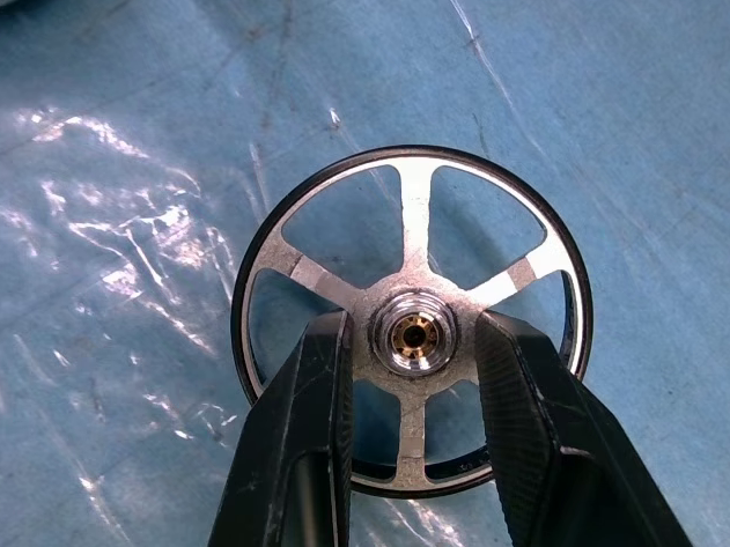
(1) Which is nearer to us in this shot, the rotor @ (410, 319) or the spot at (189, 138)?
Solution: rotor @ (410, 319)
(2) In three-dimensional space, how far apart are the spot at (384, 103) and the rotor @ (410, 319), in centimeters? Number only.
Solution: 7.9
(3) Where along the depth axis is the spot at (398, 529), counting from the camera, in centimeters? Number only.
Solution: 11.4
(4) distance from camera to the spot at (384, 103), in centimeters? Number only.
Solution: 14.3
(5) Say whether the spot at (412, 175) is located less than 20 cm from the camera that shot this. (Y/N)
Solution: Y.
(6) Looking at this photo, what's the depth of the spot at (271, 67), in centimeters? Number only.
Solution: 13.7
